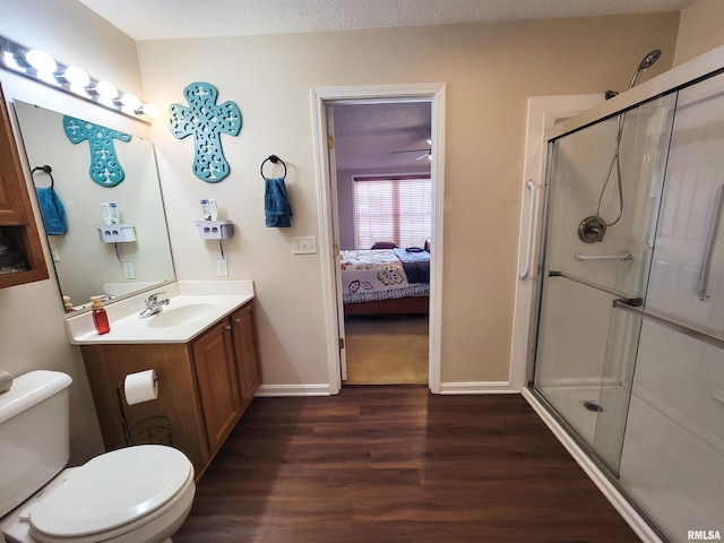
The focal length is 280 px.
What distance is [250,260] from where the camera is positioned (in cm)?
202

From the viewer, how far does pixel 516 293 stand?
2.01 meters

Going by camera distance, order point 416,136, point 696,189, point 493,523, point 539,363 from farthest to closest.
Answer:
point 416,136
point 539,363
point 696,189
point 493,523

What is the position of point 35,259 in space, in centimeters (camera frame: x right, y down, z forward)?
(-124, -5, 108)

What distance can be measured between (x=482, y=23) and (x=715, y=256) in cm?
182

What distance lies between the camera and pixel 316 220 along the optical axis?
1.95 m

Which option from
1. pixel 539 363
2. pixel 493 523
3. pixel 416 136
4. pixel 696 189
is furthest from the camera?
pixel 416 136

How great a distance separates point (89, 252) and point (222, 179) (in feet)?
2.71

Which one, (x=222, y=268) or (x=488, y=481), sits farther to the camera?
(x=222, y=268)

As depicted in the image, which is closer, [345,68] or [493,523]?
[493,523]

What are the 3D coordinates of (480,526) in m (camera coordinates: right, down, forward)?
(0.52, 1.12, 1.25)

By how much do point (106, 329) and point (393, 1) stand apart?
227 centimetres

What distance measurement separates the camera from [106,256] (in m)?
1.58

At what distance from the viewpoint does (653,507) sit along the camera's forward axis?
123cm

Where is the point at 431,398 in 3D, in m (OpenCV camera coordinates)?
(0.51, 0.94, 2.11)

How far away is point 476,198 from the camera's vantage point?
1898 millimetres

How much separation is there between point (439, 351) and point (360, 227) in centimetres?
466

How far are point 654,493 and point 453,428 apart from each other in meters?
0.91

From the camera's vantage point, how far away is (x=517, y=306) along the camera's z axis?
79.5 inches

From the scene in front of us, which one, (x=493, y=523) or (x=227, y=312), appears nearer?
(x=493, y=523)

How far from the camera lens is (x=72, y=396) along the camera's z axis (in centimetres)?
138

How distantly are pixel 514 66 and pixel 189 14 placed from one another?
6.22ft

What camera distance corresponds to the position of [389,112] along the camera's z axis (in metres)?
2.95
